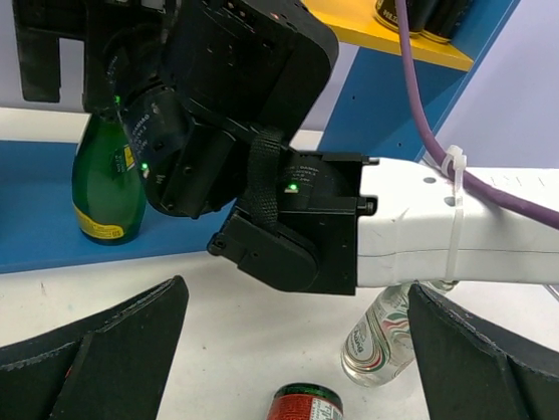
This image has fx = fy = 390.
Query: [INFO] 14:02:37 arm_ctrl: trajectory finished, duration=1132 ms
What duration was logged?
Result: The logged duration was 1132 ms.
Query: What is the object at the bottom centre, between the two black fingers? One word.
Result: Can
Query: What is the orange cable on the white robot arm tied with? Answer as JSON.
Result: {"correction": "the cable is purple, not orange", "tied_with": "white zip tie"}
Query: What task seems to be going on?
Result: A robot seems to be handling drink containers, with another robot arm reaching near a green bottle.
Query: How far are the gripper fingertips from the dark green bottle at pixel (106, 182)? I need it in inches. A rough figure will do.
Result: About 11 inches.
